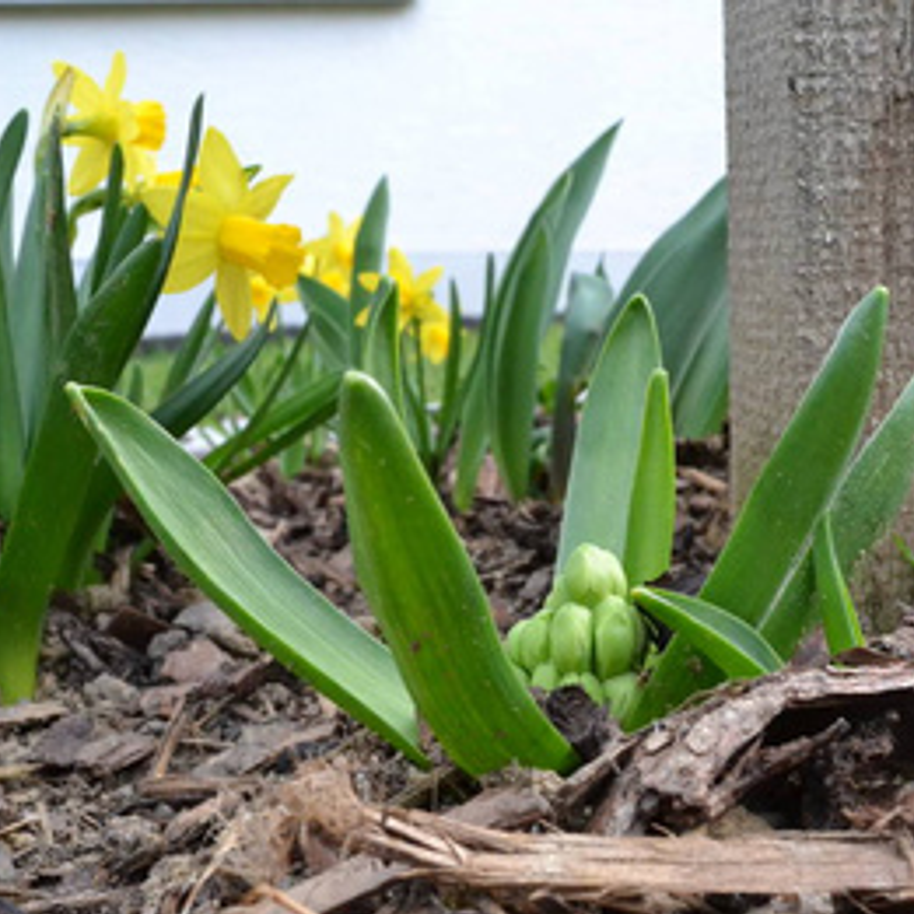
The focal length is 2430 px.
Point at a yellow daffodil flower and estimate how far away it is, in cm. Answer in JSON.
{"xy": [229, 232], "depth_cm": 67.8}
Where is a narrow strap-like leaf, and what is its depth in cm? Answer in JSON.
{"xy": [782, 502], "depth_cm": 50.6}
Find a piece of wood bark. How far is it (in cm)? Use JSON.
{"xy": [765, 873], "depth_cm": 46.1}
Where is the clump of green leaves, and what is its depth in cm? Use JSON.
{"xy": [597, 555], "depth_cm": 53.9}
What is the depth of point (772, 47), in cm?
62.5
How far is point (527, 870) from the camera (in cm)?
45.9
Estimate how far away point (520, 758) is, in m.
0.51
